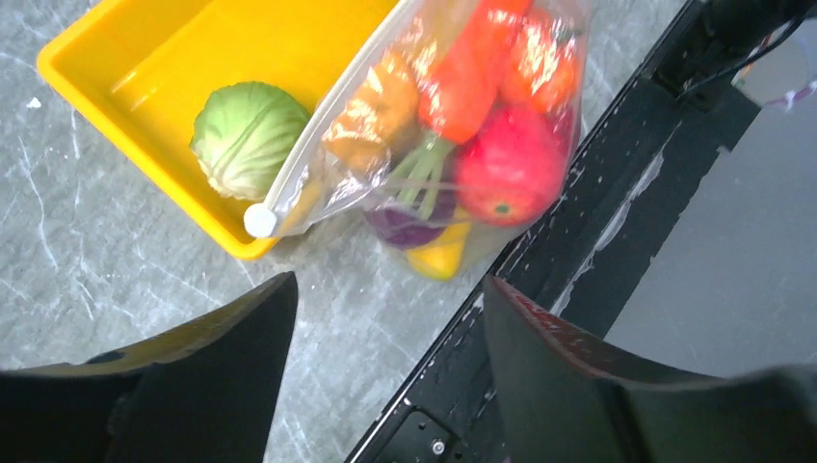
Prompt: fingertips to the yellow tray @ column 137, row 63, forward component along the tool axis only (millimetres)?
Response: About 293 mm along the axis.

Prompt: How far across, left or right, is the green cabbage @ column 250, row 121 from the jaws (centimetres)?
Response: Something like 11 cm to the left.

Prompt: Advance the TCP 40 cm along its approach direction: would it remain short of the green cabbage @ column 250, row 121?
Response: No.

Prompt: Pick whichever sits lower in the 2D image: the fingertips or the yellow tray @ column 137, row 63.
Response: The fingertips are lower in the 2D image.

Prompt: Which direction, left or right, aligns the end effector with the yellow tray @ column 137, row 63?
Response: I'm going with left.

